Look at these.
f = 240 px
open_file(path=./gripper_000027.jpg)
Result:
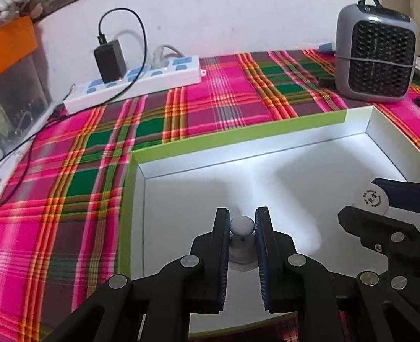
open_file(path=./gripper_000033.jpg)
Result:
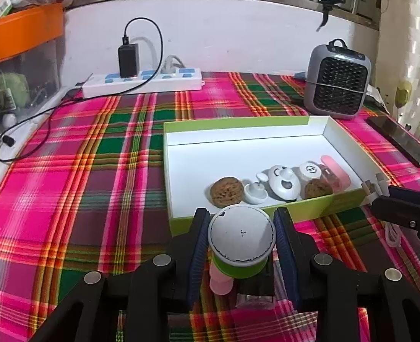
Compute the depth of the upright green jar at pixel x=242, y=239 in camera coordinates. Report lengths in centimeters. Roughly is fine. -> Close to 11 centimeters.
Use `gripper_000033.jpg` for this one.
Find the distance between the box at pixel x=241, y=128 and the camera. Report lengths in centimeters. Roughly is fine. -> Roughly 30 centimeters.
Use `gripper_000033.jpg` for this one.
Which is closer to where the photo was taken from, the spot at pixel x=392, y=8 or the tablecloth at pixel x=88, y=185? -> The nearer one is the tablecloth at pixel x=88, y=185.
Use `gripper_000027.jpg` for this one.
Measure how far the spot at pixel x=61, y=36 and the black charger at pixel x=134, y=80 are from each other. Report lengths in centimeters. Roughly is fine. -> Straight line: 25 centimeters.
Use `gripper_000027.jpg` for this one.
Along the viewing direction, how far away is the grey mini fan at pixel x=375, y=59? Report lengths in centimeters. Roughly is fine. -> The camera is 21 centimeters from the grey mini fan at pixel x=375, y=59.
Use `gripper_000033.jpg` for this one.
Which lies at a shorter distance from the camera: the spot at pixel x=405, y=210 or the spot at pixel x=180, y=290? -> Should be the spot at pixel x=180, y=290.
